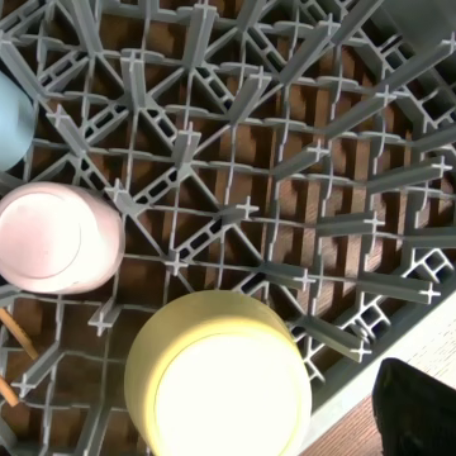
### How far past the fingertips, in the pointing direction, is the pink cup, in cm?
11.7

### is the pink cup left of the jaws
Return a boolean.
True

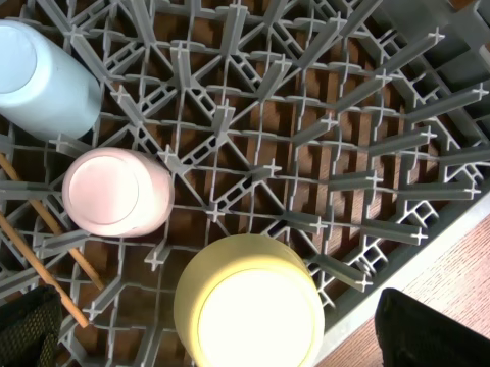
### How far past the fingertips, in the pointing direction, is the pink cup, in cm?
11.7

### is the pink cup left of the jaws
Return a boolean.
True

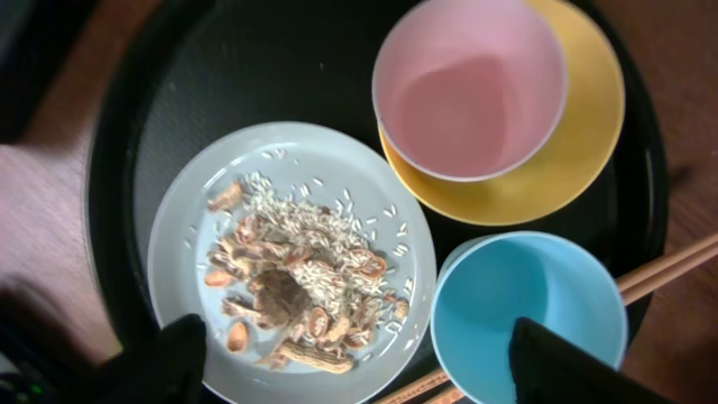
### How far past the fingertips, in the pointing direction, is the shallow black tray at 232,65, in cm?
19.6

### is the plate at 325,156 left of the jaws
Return a boolean.
True

